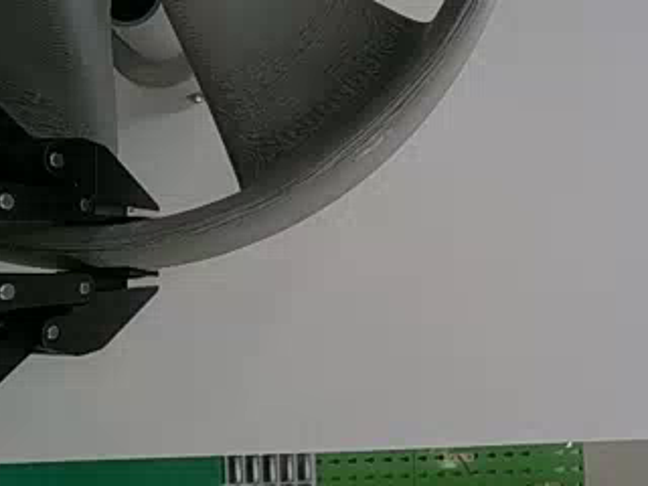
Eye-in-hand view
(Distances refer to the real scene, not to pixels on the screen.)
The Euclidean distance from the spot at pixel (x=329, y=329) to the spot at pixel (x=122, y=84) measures 24 centimetres.
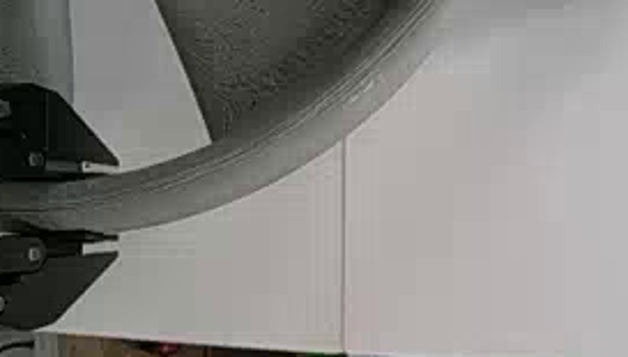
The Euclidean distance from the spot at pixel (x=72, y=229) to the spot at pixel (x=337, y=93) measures 8 centimetres.
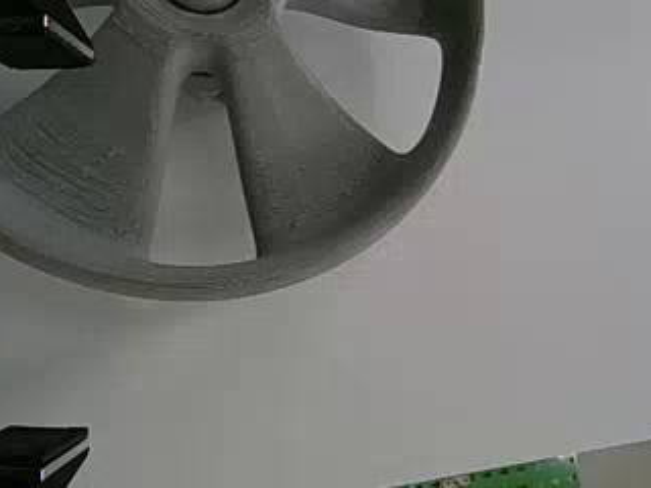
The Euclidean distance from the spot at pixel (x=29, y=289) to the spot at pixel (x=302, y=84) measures 22 centimetres.
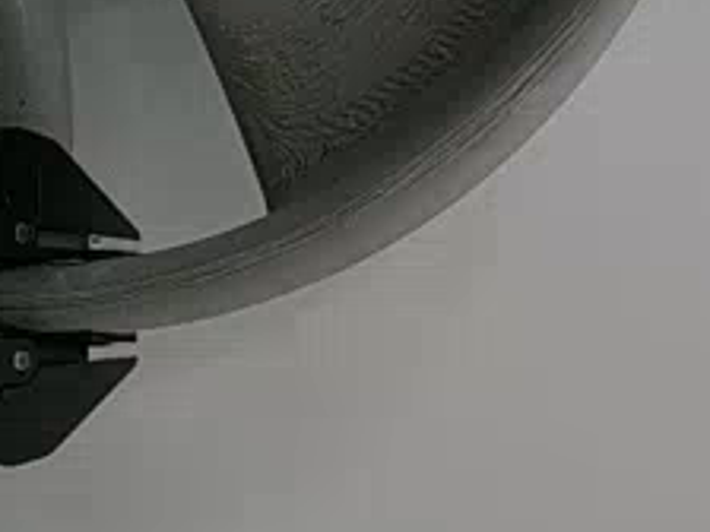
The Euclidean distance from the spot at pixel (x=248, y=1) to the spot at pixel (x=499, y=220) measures 11 centimetres.
